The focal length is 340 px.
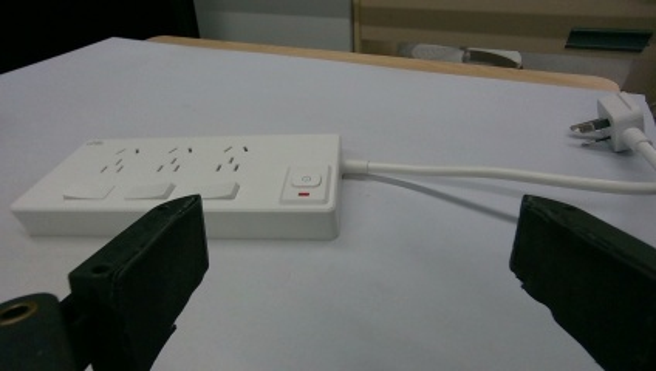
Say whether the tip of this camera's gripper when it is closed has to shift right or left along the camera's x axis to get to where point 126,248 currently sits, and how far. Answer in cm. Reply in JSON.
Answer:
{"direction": "left", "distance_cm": 4.9}

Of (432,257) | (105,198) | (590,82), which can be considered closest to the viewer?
(432,257)

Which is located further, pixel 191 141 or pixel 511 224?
pixel 191 141

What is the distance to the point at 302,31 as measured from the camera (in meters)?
1.586

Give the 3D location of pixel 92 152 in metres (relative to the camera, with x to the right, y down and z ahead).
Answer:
(-0.187, -0.026, 0.265)

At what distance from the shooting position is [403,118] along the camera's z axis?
32.0cm

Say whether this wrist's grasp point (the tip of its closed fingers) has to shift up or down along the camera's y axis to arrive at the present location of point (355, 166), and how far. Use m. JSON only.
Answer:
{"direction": "up", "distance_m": 0.021}

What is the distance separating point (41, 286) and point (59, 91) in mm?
361

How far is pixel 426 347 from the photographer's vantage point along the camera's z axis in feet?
0.502

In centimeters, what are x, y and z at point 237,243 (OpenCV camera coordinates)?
(-5.6, 3.7, 21.1)

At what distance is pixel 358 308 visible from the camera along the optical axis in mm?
171

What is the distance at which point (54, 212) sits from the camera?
0.214m

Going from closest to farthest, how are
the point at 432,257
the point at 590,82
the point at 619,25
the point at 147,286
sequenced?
the point at 147,286 < the point at 432,257 < the point at 590,82 < the point at 619,25

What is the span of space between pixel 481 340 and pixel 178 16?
5.525ft

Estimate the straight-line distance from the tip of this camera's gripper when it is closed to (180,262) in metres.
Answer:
0.056

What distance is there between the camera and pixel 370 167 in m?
0.248

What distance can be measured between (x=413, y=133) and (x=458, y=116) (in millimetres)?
54

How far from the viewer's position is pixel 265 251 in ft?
0.671

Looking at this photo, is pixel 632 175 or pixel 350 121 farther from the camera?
pixel 350 121

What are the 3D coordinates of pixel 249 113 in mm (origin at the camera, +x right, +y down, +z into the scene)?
(-81, -74, 350)

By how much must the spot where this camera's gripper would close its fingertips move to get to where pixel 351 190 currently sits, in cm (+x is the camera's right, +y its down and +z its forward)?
(0.9, -0.2, 13.2)

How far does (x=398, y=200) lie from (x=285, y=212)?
3.19 inches

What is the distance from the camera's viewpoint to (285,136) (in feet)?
0.855

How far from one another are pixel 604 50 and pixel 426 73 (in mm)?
1209

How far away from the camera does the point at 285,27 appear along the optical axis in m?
1.603

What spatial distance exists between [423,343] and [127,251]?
0.446 ft

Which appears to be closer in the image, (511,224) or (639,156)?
(511,224)
